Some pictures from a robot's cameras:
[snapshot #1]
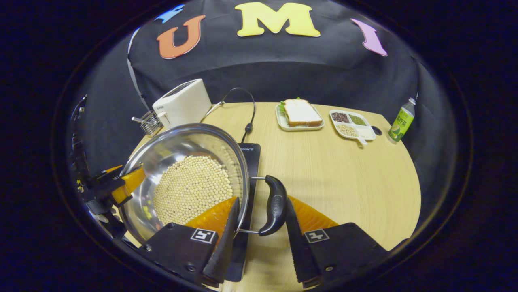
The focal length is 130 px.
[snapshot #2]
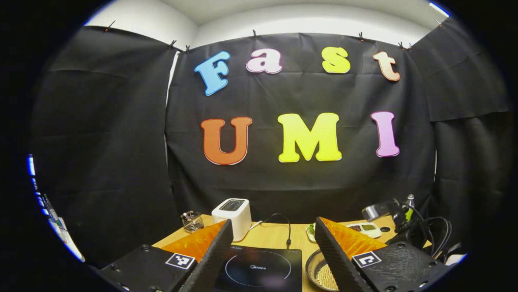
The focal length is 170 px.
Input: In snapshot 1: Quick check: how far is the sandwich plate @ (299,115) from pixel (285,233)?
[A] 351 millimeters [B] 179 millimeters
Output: [A] 351 millimeters
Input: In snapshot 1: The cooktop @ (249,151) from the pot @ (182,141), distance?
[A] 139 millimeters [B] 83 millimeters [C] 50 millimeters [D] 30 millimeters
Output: [A] 139 millimeters
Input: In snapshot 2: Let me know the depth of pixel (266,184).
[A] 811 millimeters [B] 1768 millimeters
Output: [A] 811 millimeters
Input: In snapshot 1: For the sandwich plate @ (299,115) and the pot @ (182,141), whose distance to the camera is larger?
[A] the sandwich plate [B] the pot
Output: [A] the sandwich plate
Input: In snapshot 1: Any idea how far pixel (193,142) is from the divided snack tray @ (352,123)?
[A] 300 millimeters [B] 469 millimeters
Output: [B] 469 millimeters
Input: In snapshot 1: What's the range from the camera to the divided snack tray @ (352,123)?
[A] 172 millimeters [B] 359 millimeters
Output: [B] 359 millimeters
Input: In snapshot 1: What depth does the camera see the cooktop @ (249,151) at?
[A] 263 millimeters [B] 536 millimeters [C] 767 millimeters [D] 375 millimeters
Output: [A] 263 millimeters
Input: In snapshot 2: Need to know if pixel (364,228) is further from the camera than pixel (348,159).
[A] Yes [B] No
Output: [B] No
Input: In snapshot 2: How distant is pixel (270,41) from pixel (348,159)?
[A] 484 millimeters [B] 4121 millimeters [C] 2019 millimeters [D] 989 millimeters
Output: [D] 989 millimeters
